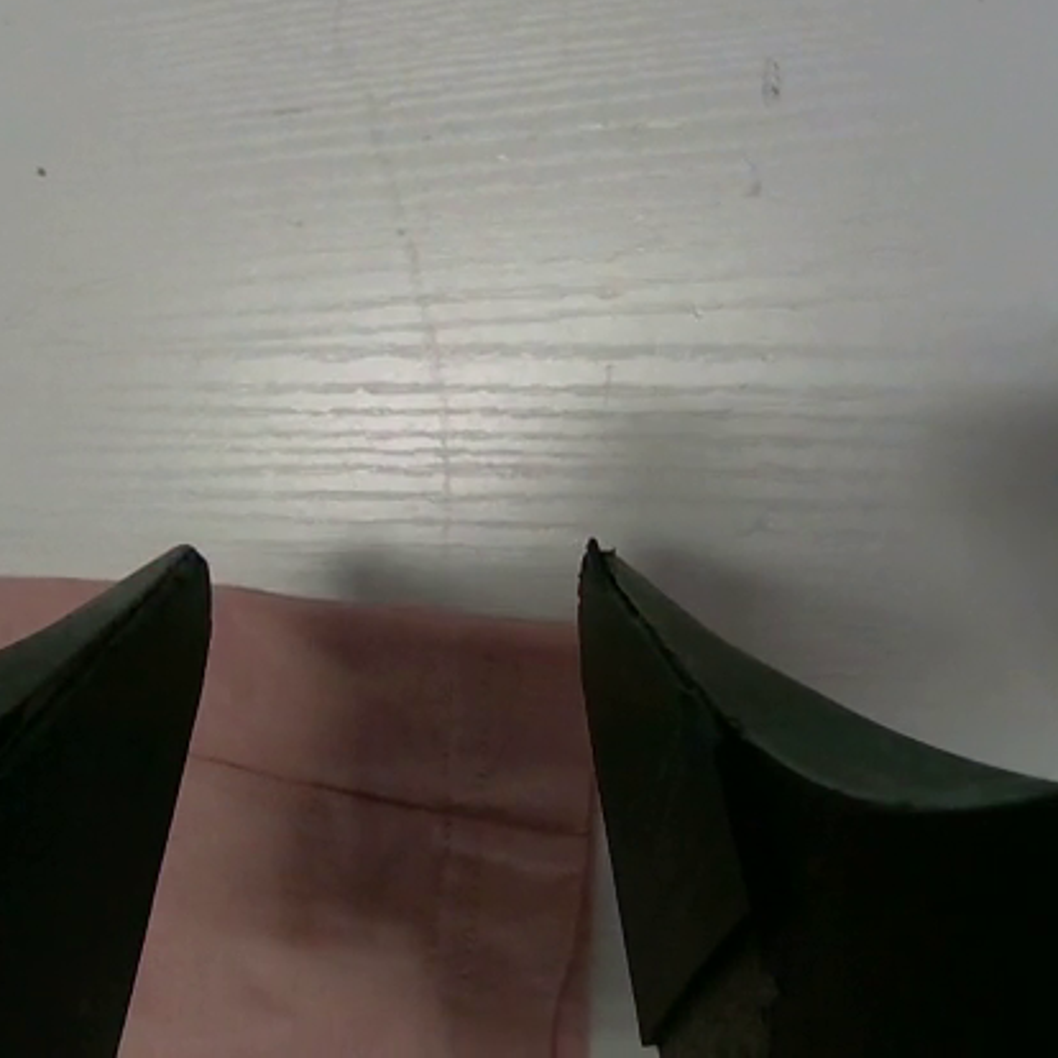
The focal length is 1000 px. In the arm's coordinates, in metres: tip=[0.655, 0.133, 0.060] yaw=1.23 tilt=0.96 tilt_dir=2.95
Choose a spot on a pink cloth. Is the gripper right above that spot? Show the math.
Pink cloth: pixel (374, 890)
Going straight down, the gripper lands at: (441, 560)
Gap right in the image: about -0.013 m
Gap up in the image: about -0.063 m
Image right, in the arm's axes = (cos(yaw), sin(yaw)) = (cos(1.23), sin(1.23)) = (0.334, 0.942)
Image up, in the arm's axes = (-sin(yaw), cos(yaw)) = (-0.942, 0.334)
Move = gap right * image right + gap up * image up = -0.013 * (0.334, 0.942) + (-0.063) * (-0.942, 0.334) = (0.055, -0.033) m
New position = tip + move = (0.655, 0.133) + (0.055, -0.033) = (0.710, 0.100) m
Distance to move = sqrt(0.055^2 + (-0.033)^2) = 0.064 m
Lined up (within 0.02 m)? 0.064 >= 0.02, so no
